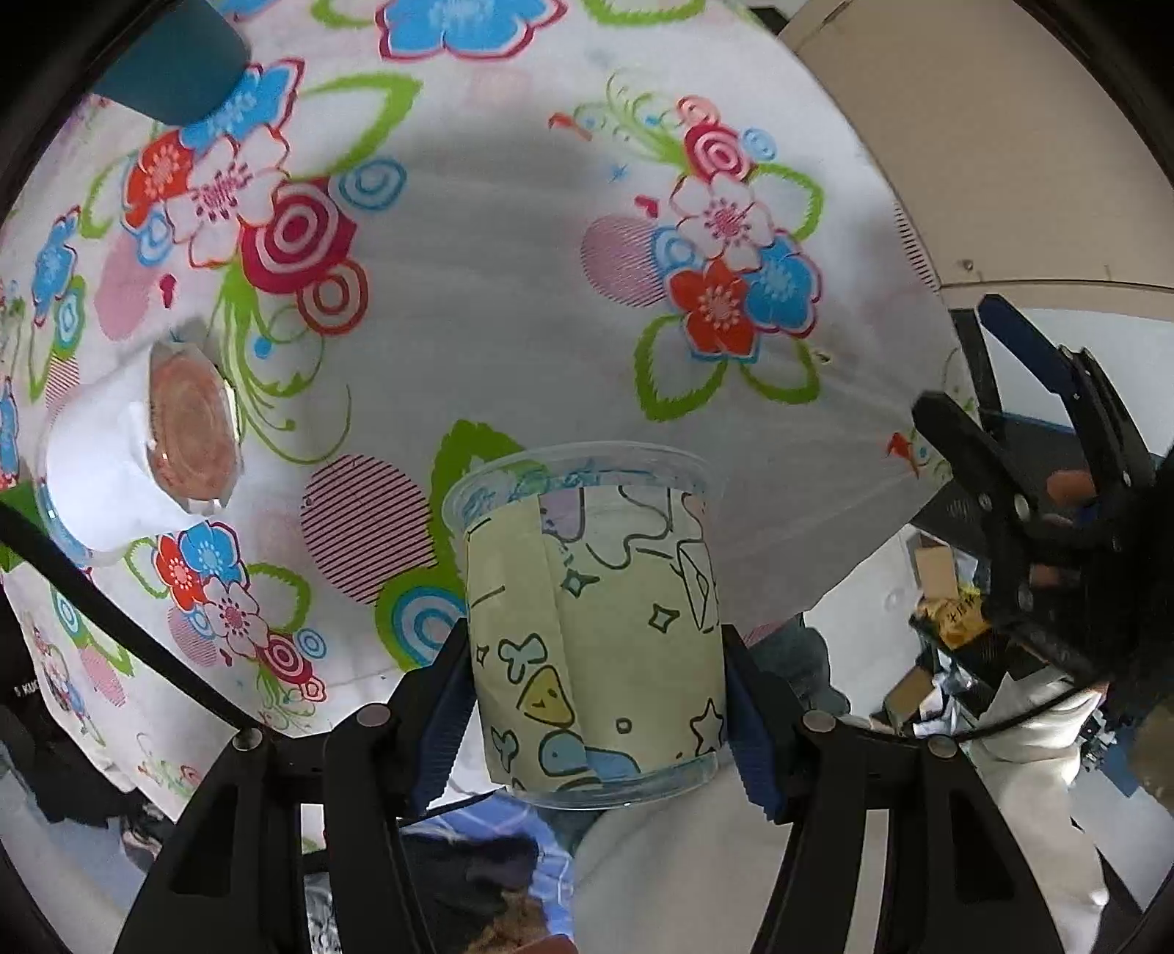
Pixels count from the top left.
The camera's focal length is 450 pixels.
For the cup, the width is 5.5 cm.
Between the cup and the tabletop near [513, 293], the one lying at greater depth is the tabletop.
